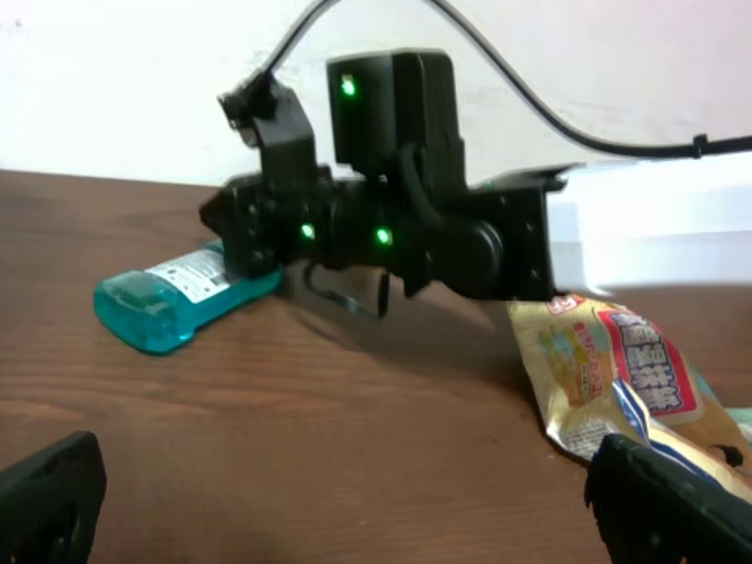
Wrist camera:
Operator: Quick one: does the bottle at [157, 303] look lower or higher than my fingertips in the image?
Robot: Higher
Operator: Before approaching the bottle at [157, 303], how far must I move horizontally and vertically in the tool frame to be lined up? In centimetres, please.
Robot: 12.5 cm left and 8.9 cm down
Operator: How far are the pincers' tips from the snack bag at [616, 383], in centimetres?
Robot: Approx. 30.5 cm
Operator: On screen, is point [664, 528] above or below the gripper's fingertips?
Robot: Below
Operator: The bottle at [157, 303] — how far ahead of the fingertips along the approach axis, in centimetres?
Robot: Approx. 22.8 cm
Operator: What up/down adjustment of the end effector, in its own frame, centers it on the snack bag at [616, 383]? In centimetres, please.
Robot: 13.6 cm down
